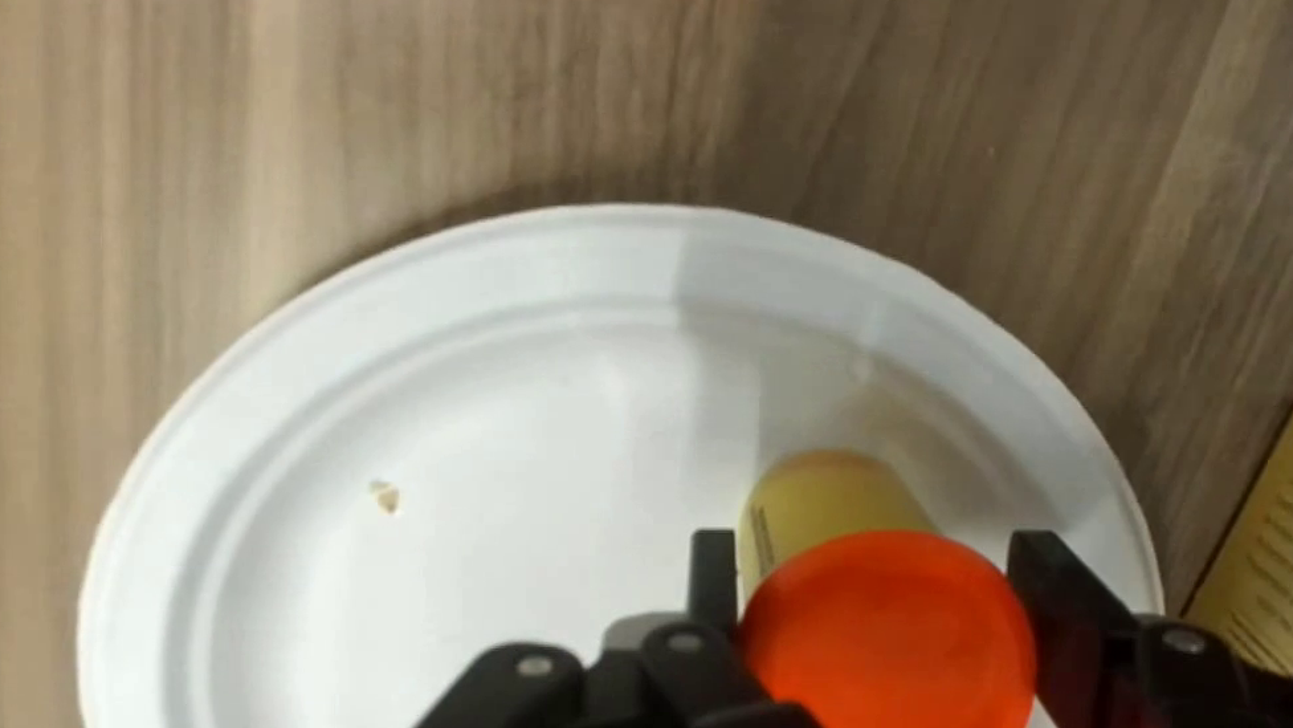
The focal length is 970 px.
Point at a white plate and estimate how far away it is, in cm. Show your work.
Pixel: (457, 543)
Endpoints: (79, 664), (1024, 346)
Apparent span = √((1024 - 79)² + (664 - 346)²) = 997 px
Actual span ≈ 18.7 cm
Distance = focal length · actual span / apparent span = 970 · 18.7 / 997 = 18.2 cm
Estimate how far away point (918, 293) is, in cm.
16.6
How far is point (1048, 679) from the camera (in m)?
0.150
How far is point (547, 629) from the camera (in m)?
0.212
